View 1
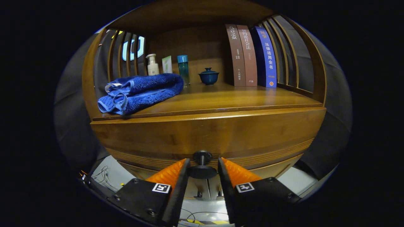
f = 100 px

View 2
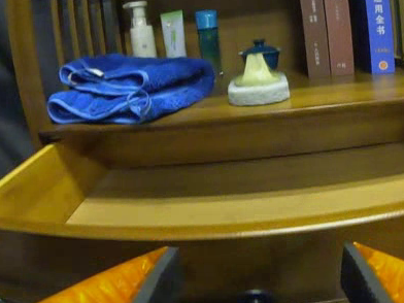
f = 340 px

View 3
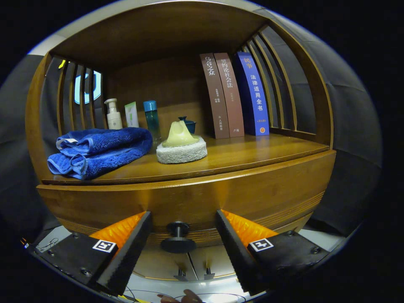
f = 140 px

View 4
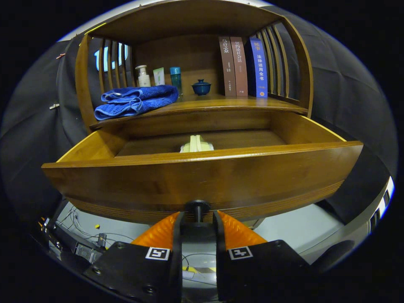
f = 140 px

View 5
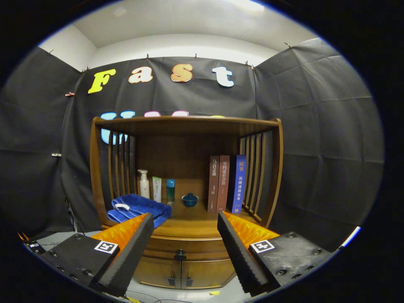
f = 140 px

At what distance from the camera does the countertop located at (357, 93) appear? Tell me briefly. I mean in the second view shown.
The countertop located at (357, 93) sits about 35.3 cm away.
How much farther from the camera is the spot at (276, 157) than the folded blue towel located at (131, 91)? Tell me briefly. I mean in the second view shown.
by 10.1 cm
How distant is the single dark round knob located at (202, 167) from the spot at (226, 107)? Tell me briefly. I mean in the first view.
8.5 cm or so.
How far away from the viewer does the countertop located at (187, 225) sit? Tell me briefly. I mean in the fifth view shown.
It's 40.2 cm away.
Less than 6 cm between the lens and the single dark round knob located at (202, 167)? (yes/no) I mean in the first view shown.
no
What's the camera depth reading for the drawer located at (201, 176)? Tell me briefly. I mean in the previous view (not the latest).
12.5 cm or so.
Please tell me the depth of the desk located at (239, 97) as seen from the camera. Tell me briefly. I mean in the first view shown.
Around 15.7 cm.
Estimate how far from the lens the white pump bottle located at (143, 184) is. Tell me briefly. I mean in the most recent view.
55.4 cm, roughly.
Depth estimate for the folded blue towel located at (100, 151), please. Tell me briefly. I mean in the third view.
Looks like 16.0 cm.
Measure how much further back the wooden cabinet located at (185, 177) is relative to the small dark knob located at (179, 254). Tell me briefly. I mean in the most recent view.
Roughly 37.9 cm farther from the camera.
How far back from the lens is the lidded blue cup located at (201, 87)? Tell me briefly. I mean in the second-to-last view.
42.1 cm or so.
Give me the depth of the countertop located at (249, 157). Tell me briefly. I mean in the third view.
Estimated at 16.9 cm.
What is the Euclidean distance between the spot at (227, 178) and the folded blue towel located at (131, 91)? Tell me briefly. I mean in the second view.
It comes to 18.0 cm.
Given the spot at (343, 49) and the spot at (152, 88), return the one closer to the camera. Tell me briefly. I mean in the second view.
The spot at (152, 88) is closer to the camera.
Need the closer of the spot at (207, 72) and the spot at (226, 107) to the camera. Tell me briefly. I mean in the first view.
The closer one is the spot at (226, 107).
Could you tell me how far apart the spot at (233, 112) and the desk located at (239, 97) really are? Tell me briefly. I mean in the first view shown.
It comes to 5.7 cm.
